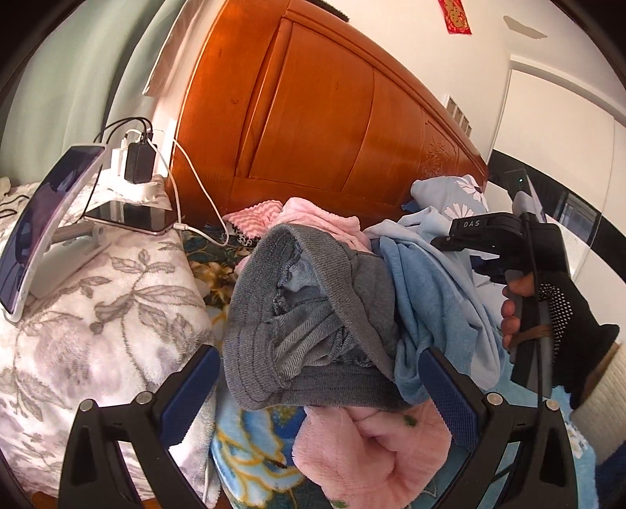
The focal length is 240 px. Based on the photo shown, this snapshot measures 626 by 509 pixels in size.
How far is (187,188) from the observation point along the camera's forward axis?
15.06 inches

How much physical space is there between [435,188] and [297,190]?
0.421 meters

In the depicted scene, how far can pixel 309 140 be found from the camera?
464 mm

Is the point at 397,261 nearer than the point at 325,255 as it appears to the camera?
No

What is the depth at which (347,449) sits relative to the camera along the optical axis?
0.145 metres

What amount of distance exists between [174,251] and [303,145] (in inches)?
14.90

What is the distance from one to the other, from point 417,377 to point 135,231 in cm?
30.9

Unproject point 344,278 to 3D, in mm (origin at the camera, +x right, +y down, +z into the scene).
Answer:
(20, 2, 181)

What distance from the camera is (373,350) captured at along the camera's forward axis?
167 mm

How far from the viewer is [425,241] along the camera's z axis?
0.279 metres

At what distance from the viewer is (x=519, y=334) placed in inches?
5.68

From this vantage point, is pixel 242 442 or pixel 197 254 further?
pixel 197 254

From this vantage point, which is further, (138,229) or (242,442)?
(138,229)

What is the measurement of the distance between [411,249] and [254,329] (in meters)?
0.190

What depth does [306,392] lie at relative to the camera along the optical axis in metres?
0.194

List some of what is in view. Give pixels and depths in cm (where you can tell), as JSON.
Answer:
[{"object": "grey knitted garment", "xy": [305, 313], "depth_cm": 19.6}, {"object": "floral blanket", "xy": [98, 313]}, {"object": "propped tablet", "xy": [43, 219]}]

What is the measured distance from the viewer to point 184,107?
1.010ft

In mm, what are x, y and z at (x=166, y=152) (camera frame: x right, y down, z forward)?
(-286, -233, 344)
